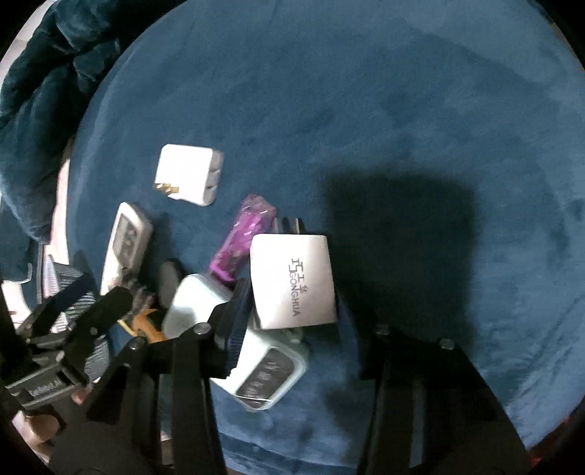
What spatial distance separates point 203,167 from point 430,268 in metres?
0.156

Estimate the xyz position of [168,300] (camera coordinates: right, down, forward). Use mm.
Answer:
(-107, 59, 171)

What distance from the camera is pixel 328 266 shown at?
114 mm

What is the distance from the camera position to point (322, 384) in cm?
12.4

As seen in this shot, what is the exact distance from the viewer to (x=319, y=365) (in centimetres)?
12.6

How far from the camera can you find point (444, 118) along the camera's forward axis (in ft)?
0.320

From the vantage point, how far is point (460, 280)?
9.7cm

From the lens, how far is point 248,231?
0.468ft

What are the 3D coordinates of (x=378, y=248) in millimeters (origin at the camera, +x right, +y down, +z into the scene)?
(48, 8, 115)

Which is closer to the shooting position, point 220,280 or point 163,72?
point 220,280

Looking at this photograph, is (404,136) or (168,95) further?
(168,95)

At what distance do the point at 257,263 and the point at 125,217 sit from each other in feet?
0.590

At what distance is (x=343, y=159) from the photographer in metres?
0.121

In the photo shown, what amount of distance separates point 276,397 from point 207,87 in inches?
9.91

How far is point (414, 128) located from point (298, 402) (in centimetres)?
19.6

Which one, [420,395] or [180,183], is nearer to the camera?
[420,395]

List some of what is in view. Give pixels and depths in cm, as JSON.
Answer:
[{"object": "white charger", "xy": [293, 281], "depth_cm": 11.1}, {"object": "pale adapter", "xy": [263, 362], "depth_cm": 12.0}]

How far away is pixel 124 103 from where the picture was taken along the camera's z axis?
0.230 metres
